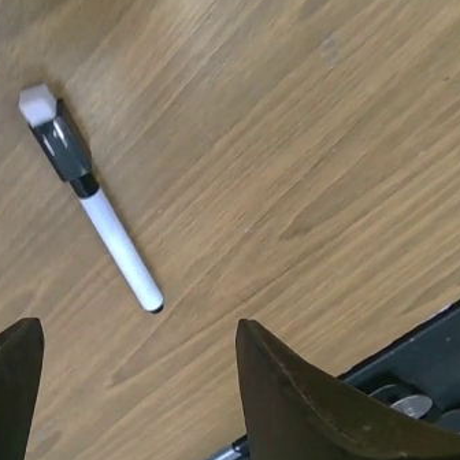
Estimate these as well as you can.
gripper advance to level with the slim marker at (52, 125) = 5.8 cm.
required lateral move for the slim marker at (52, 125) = Left.
